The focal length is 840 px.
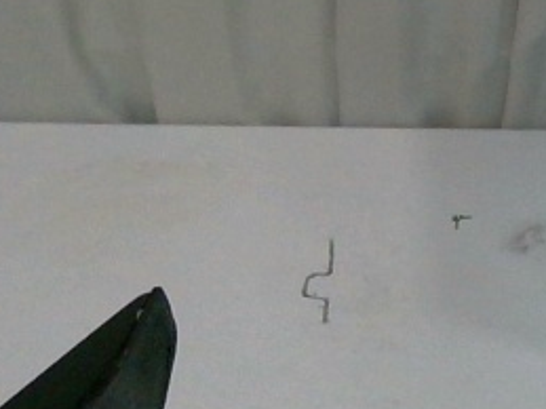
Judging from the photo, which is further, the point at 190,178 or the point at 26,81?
the point at 26,81

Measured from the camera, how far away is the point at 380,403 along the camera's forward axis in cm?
41.2

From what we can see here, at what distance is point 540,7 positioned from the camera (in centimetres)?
51.7

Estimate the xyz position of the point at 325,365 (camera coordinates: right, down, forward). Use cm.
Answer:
(2.8, 8.1, 43.6)

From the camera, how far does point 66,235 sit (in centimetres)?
54.4

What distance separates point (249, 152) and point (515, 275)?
21.3cm

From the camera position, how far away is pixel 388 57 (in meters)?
0.567

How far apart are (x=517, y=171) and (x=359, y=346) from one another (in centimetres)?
18.6

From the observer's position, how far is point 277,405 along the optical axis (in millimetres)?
419

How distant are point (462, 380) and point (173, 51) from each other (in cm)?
30.4

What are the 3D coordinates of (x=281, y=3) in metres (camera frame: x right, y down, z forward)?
(0.006, -0.133, 0.555)

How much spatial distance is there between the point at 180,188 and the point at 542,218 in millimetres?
235

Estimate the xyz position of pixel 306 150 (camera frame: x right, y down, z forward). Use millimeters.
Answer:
(24, -38, 593)

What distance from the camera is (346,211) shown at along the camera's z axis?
1.750ft

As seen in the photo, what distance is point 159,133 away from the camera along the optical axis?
62.7cm

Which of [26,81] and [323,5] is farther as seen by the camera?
[26,81]

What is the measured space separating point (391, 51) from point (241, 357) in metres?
0.234

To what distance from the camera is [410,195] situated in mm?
541

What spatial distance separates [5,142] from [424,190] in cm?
30.3

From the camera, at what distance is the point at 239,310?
47.6 cm
